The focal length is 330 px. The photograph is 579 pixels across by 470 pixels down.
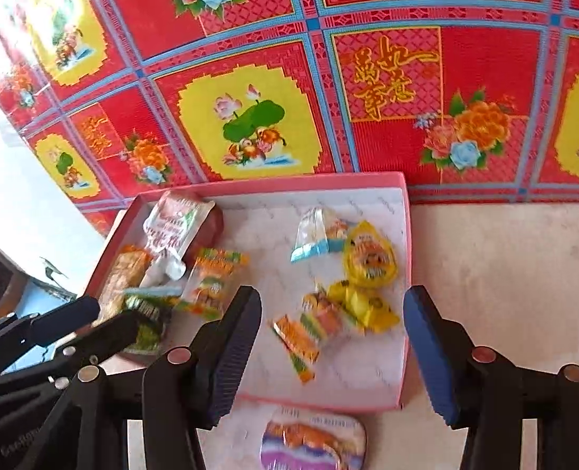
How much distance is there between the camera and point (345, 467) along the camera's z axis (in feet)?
0.46

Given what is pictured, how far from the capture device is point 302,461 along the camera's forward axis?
0.484 feet

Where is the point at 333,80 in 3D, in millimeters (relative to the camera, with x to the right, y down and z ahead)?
(26, -99, 190)

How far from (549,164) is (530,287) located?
3.81 inches

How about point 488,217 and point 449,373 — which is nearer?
point 449,373

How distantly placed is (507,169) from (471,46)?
10.6 centimetres

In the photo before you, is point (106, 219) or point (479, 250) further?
point (106, 219)

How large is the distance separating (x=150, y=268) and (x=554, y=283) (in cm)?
32.5

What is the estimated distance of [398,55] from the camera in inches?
6.41

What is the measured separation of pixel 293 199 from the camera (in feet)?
0.93

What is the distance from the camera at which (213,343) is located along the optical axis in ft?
0.29

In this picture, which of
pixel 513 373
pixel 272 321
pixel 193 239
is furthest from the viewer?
pixel 193 239

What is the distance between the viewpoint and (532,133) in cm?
16.9

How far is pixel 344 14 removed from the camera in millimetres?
151

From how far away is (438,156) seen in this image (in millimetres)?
213

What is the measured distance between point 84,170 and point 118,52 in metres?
0.20

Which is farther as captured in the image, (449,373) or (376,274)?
(376,274)

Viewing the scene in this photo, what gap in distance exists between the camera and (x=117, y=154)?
30.6 centimetres

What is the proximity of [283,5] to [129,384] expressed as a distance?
19.6cm

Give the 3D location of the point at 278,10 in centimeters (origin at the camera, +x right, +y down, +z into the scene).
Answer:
(-1.1, -13.2, 15.9)

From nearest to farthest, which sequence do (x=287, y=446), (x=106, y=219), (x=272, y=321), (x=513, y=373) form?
(x=513, y=373) < (x=287, y=446) < (x=272, y=321) < (x=106, y=219)

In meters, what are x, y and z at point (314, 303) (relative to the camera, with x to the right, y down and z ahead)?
(0.015, 0.043, 0.201)

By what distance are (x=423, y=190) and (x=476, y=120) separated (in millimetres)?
77
